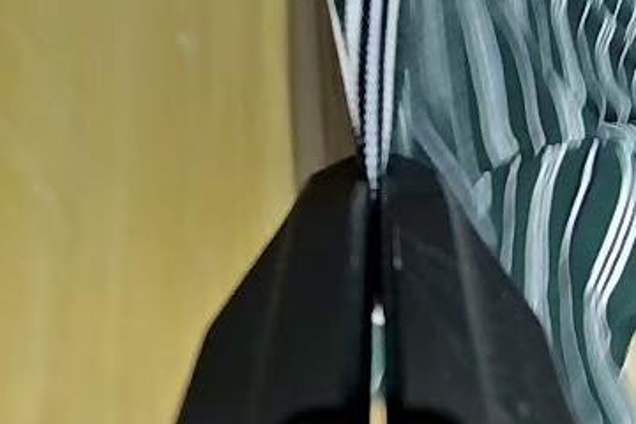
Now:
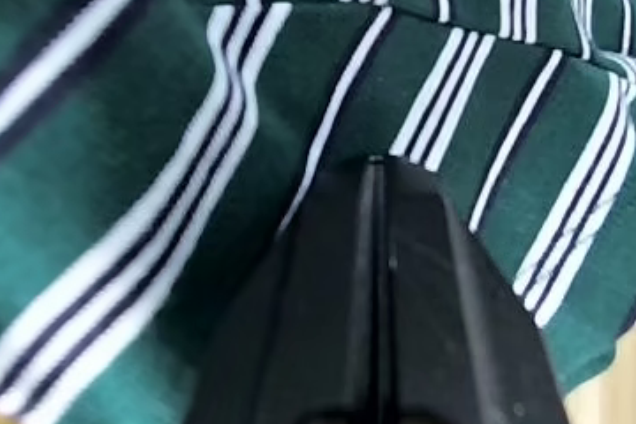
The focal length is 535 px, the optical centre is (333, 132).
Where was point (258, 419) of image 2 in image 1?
on the gripper
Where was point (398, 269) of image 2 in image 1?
on the gripper
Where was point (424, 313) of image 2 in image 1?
on the gripper
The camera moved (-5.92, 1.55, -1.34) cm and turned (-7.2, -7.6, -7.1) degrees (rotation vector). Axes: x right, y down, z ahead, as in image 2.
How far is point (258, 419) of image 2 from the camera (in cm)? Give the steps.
Same point in image 1: it moves with the camera, so can't triangulate
Depth by eye ≈ 5.6 cm
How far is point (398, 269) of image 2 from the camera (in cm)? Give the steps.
Same point in image 1: it moves with the camera, so can't triangulate
Depth by eye ≈ 6.5 cm
